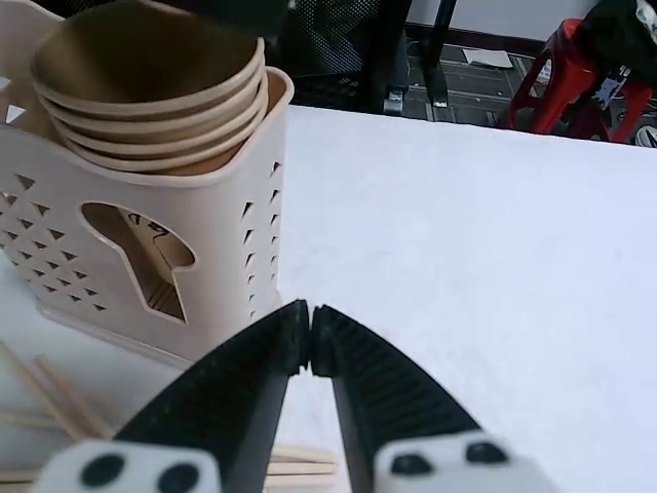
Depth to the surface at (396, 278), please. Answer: 12.4 inches from the camera.
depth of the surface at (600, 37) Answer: 47.8 inches, roughly.
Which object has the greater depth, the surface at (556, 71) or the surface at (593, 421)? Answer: The surface at (556, 71), by depth.
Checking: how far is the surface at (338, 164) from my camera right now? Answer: Estimated at 15.0 inches.
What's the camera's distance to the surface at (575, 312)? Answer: Close to 12.2 inches.
